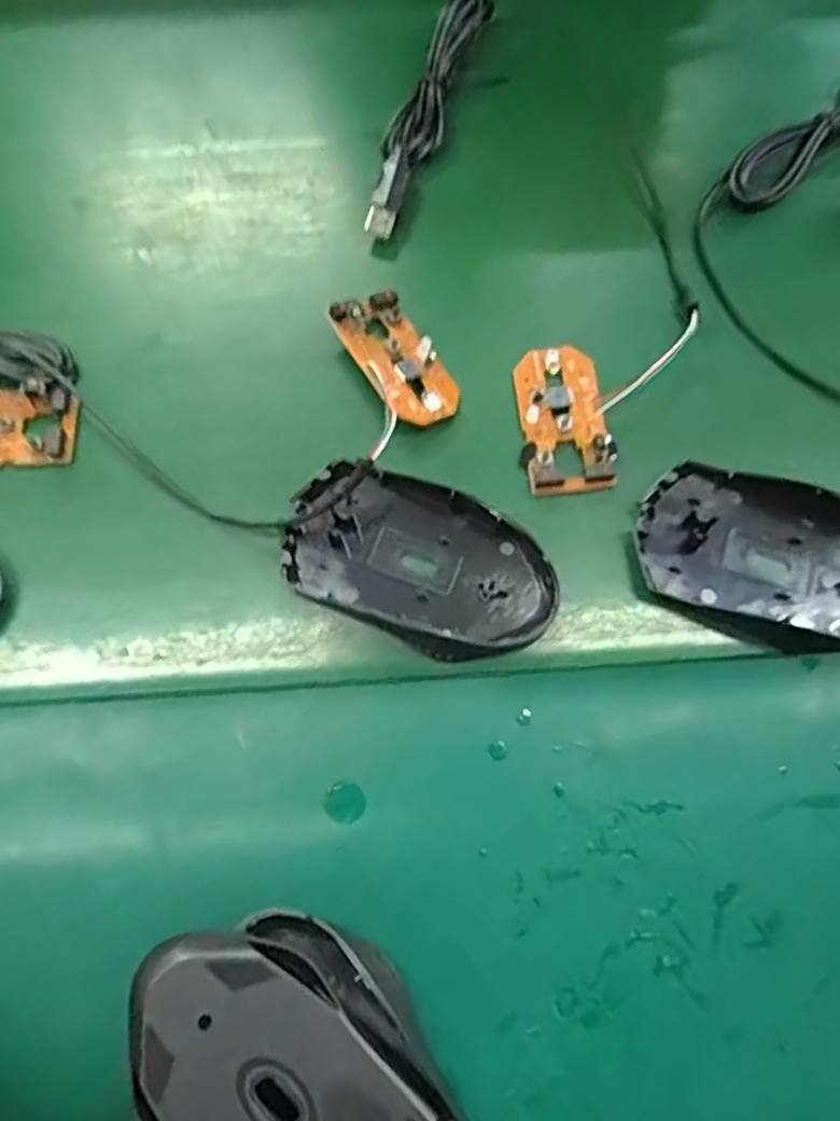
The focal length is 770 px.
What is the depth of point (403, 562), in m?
0.310
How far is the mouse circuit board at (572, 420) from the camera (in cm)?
33.6
